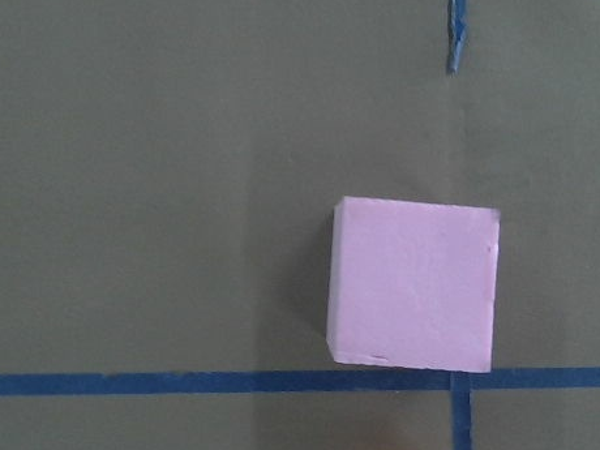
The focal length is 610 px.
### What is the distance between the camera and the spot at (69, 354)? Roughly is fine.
about 28 centimeters

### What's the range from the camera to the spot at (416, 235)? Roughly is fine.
about 23 centimeters

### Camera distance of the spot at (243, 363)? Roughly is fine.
about 28 centimeters

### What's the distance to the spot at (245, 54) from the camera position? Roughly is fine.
about 29 centimeters

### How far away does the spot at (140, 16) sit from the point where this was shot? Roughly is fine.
about 29 centimeters

